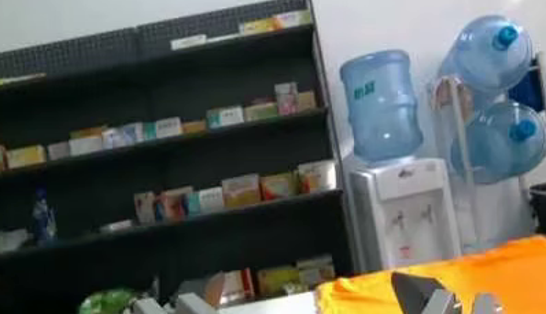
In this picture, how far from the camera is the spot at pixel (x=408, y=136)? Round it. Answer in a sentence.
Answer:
That's 5ft.
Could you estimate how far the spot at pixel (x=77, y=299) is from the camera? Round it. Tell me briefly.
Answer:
Roughly 6ft from the viewpoint.
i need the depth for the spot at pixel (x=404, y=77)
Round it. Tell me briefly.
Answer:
5ft or so.
